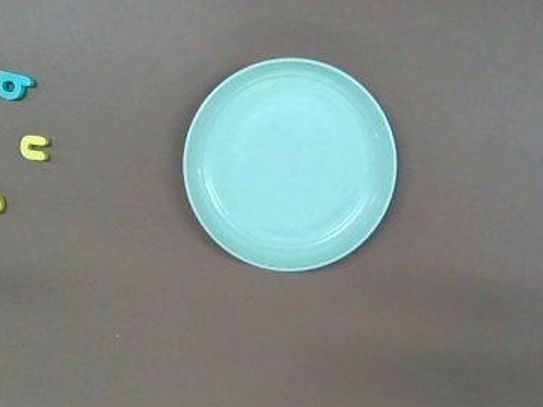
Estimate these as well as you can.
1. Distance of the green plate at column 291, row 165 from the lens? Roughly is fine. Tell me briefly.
Around 567 mm.
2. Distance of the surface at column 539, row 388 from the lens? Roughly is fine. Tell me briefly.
Close to 598 mm.
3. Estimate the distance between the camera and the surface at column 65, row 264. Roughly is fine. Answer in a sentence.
That's 593 mm.
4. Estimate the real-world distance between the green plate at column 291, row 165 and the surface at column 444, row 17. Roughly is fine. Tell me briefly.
197 mm
